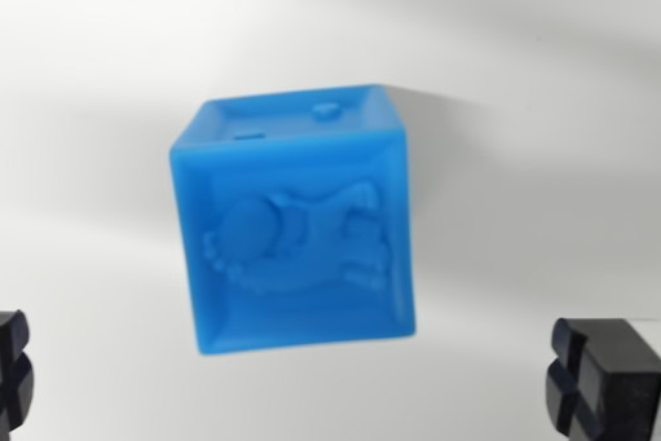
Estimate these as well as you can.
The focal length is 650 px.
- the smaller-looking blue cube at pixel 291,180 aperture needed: 5 cm.
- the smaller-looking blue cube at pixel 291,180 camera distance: 15 cm.
